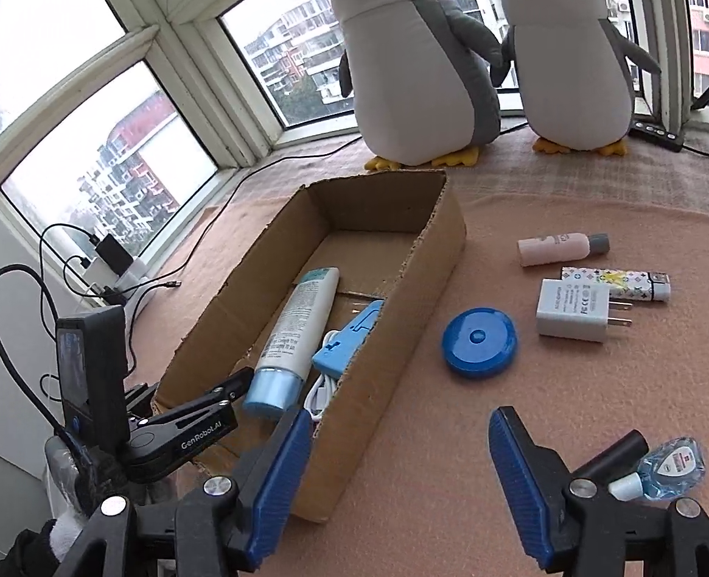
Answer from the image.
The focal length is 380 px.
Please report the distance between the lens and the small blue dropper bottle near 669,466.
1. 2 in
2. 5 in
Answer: 2
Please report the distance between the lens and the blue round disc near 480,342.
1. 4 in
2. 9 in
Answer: 2
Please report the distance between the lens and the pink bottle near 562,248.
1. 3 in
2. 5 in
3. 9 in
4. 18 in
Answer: 3
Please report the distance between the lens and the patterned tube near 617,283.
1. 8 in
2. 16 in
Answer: 1
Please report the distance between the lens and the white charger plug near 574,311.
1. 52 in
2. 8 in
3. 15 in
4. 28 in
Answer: 2
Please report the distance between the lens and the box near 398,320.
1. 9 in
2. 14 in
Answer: 1
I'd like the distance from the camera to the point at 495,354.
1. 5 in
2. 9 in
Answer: 2
